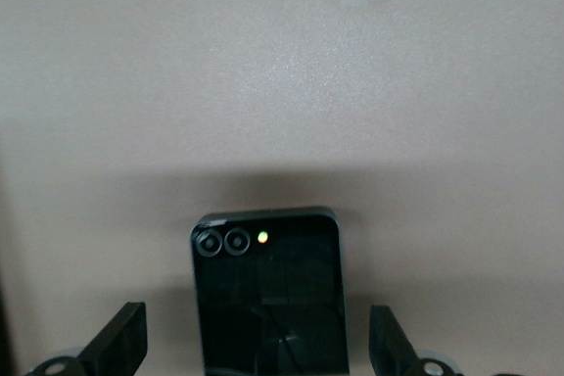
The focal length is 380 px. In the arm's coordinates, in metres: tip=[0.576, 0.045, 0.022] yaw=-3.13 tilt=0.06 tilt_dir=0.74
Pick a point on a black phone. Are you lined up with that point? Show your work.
Black phone: at (265, 265)
Where the gripper would land: (261, 303)
Error right in the image ≈ 0.002 m
Error up in the image ≈ 0.018 m
Image right, in the arm's axes = (cos(yaw), sin(yaw)) = (cos(-3.13), sin(-3.13)) = (-1.000, -0.012)
Image up, in the arm's axes = (-sin(yaw), cos(yaw)) = (0.012, -1.000)
Move = error right × image right + error up × image up = 0.002 × (-1.000, -0.012) + 0.018 × (0.012, -1.000) = (-0.002, -0.018) m
New position = tip + move = (0.576, 0.045) + (-0.002, -0.018) = (0.574, 0.027) m
Distance to move = √((-0.002)² + (-0.018)²) = 0.018 m
Lined up (within 0.02 m)? 0.018 < 0.02, so yes
